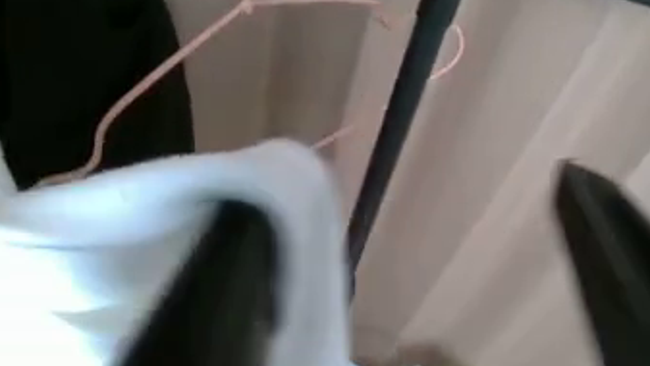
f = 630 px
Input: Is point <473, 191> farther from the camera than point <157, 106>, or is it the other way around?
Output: point <473, 191>
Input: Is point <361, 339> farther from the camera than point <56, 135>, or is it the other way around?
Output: point <361, 339>
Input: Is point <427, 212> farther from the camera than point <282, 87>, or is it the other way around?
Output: point <427, 212>
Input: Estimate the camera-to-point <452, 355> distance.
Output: around 125.6cm
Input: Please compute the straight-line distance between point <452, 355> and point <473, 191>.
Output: around 50.7cm
